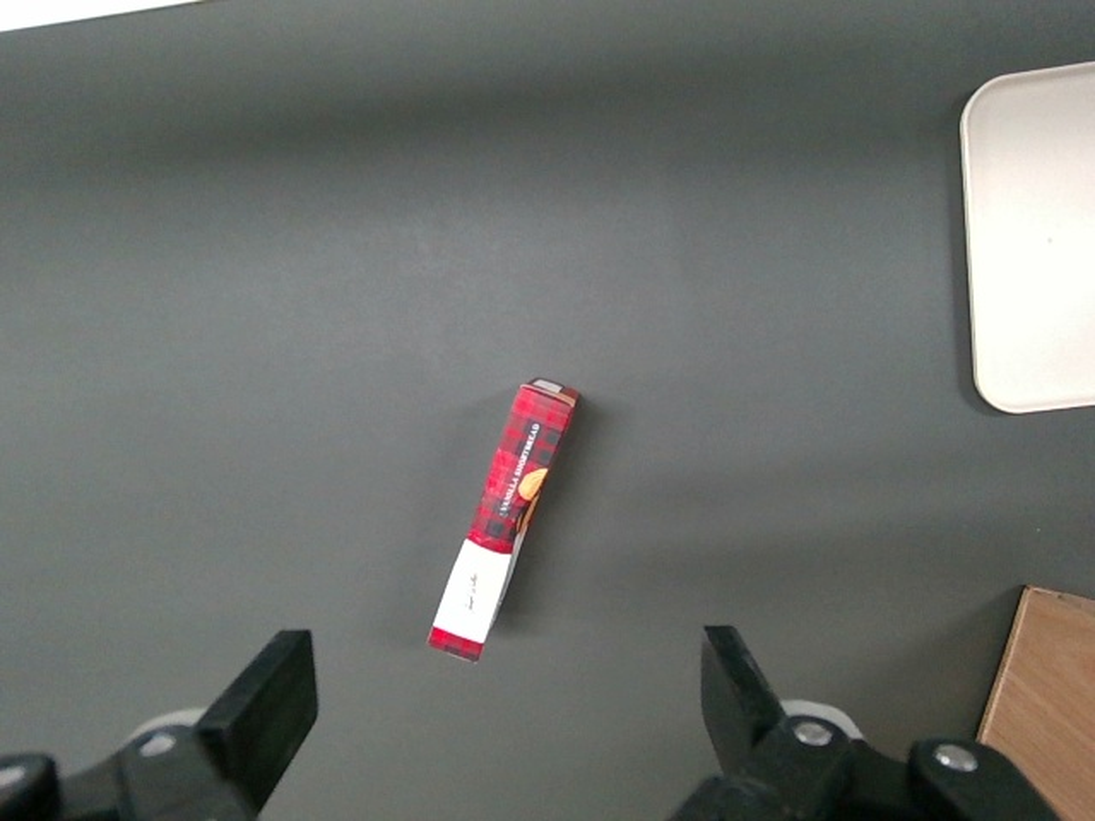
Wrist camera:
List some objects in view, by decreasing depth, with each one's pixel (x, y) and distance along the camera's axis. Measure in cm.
white tray: [1029, 139], 51.8 cm
red plaid box: [541, 413], 48.0 cm

